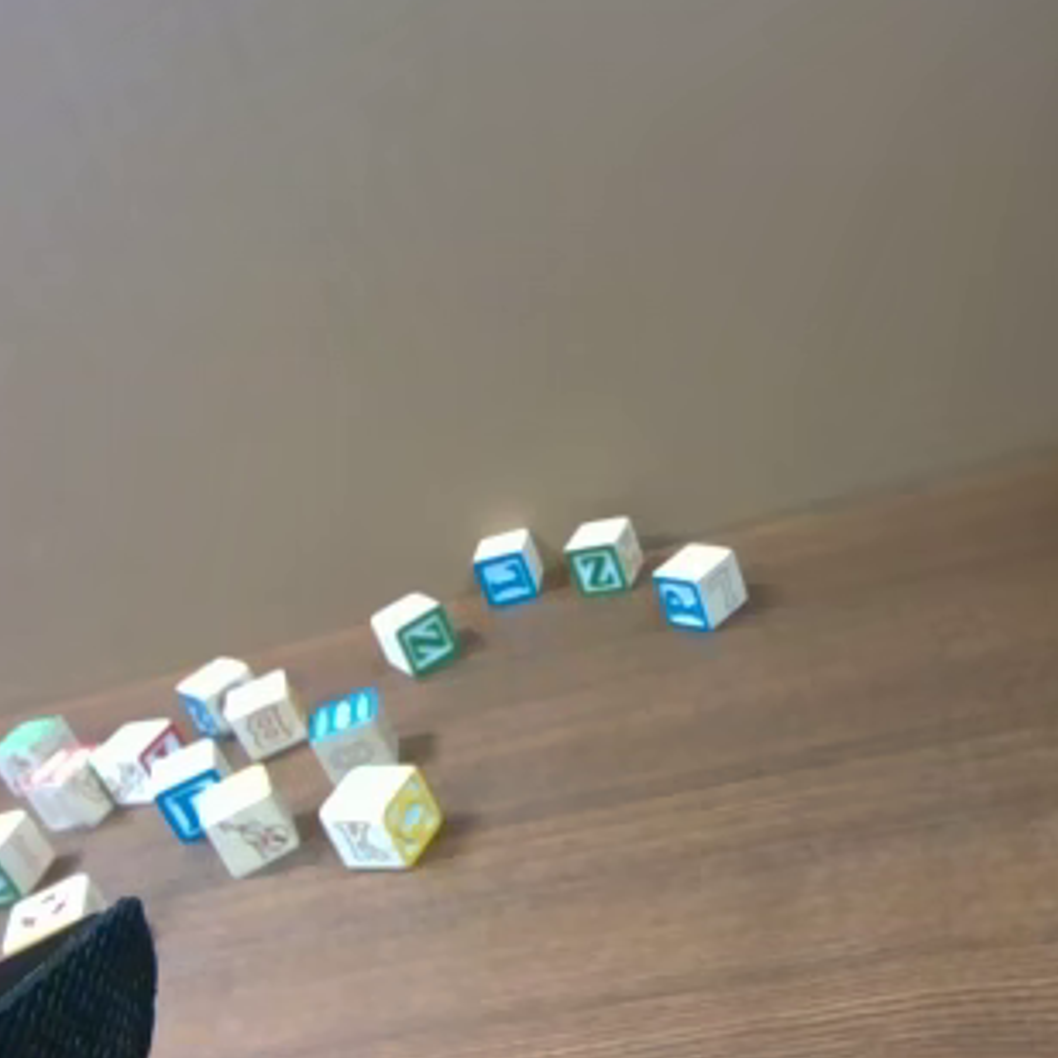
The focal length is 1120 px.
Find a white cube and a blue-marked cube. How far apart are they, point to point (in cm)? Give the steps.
White cube: pixel (245, 819), depth ≈ 46.0 cm
Blue-marked cube: pixel (506, 561), depth ≈ 62.1 cm
Offset across the image ≈ 13.5 cm
Depth offset = 62.1 − 46.0 = 16.1 cm
Straight-line distance = √(offset across the image² + depth offset²) = √(13.5² + 16.1²) = 21.0 cm
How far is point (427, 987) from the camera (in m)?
0.375
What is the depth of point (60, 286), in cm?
59.3
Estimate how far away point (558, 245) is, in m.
0.577
